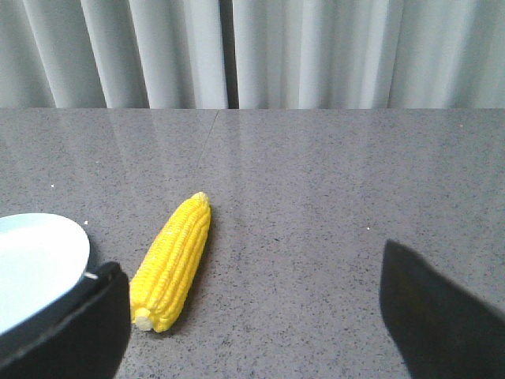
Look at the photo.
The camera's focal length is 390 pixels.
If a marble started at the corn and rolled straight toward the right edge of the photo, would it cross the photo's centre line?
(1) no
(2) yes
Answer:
2
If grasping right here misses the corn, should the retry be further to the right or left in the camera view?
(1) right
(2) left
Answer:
2
